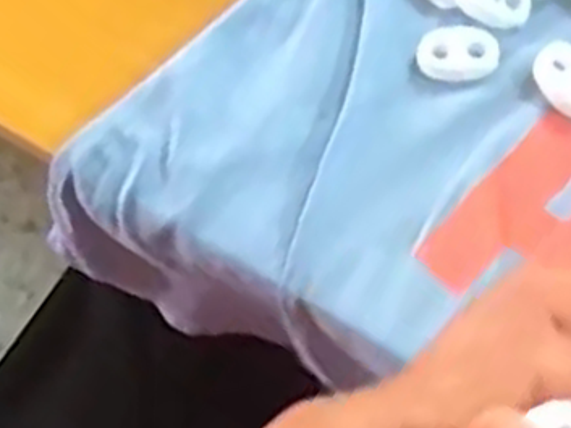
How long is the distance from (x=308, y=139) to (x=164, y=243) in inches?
1.92

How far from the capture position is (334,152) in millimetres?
311

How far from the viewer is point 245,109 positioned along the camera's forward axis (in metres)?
0.320

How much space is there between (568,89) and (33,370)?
25.1 cm

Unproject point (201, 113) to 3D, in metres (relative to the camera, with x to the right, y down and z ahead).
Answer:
(-0.023, -0.027, 0.319)

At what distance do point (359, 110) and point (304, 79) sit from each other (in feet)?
0.063

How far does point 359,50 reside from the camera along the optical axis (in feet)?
1.062

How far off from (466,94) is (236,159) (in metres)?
0.067

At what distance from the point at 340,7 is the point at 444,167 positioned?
58mm

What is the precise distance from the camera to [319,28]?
1.080ft

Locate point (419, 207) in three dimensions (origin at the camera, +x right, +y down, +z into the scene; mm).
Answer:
(36, -2, 306)

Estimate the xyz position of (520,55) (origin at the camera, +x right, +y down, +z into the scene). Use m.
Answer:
(0.067, -0.045, 0.321)

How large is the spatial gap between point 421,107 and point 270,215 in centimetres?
5.2

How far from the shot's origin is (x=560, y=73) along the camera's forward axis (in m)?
0.313

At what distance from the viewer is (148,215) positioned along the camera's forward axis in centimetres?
31.5

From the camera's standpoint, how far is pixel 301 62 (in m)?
0.325

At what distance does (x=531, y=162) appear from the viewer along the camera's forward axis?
12.13 inches

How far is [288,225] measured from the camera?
0.307 meters
